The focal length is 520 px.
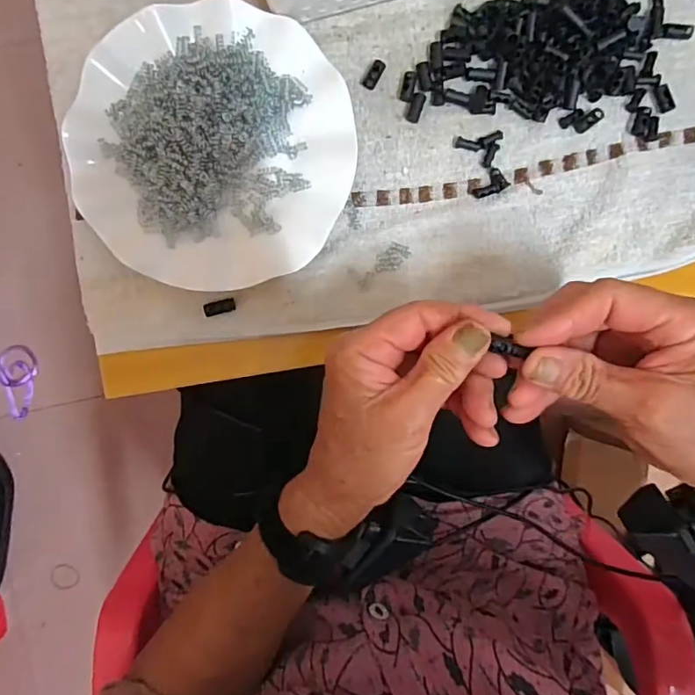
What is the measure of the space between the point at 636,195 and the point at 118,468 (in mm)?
844

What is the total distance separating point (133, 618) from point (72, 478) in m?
0.553

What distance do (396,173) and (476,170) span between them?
55 mm

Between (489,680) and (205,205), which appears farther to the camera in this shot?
(205,205)

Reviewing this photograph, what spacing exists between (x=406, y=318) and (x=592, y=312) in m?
0.086

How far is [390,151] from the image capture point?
35.1cm

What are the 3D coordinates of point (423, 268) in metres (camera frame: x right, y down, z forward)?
(0.053, -0.056, 0.359)

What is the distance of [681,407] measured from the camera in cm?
23.4

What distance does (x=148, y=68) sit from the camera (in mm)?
323

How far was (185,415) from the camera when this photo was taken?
1.410 feet

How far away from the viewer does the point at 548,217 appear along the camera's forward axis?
14.17 inches

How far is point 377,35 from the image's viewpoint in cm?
34.4

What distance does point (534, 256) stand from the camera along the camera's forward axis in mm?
361

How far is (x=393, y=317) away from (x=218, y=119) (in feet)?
0.596

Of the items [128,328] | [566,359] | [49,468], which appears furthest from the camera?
[49,468]

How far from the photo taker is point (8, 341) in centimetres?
82.6

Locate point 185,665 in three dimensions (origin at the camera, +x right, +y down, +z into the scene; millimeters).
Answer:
(-97, 189, 316)

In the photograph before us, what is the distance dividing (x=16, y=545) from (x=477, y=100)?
3.088 feet

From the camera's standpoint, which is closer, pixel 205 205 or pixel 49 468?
pixel 205 205

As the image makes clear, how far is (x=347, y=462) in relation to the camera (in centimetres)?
25.4

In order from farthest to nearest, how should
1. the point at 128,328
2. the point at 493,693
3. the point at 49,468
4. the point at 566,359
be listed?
the point at 49,468 > the point at 128,328 > the point at 493,693 > the point at 566,359

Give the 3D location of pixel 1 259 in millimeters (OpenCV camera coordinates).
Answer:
(-578, -147, 824)
